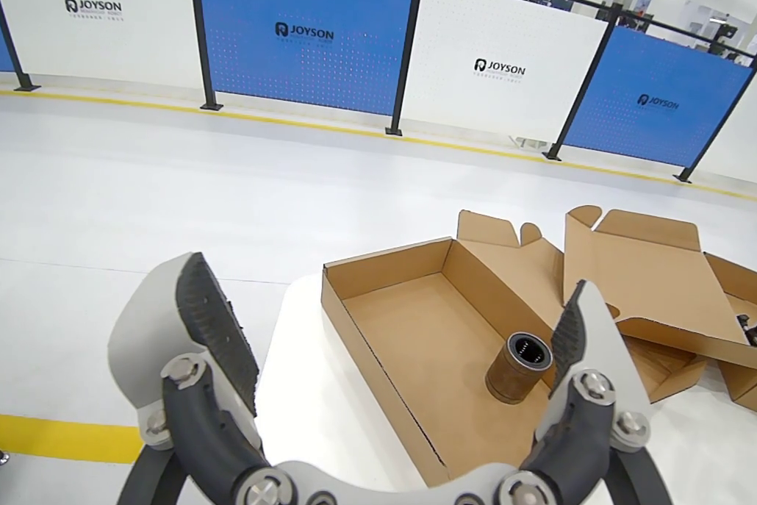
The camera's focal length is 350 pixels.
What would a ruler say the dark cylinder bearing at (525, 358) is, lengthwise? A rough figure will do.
3 in.
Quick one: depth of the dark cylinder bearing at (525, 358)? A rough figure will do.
15 in.
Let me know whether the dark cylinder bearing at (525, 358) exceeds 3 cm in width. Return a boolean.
True
